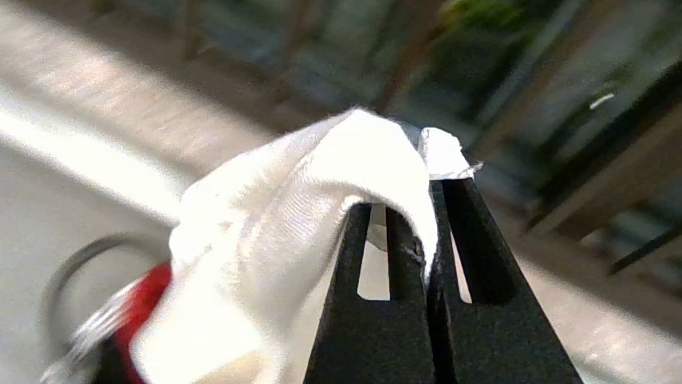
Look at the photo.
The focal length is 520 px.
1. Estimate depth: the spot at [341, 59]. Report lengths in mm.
587 mm
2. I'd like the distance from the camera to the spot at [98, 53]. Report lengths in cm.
71.4 cm
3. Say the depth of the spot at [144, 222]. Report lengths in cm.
80.0 cm
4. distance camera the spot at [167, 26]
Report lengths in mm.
629 mm
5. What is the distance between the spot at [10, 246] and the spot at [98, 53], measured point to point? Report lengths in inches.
13.6 in
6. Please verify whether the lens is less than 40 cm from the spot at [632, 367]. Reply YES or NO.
NO
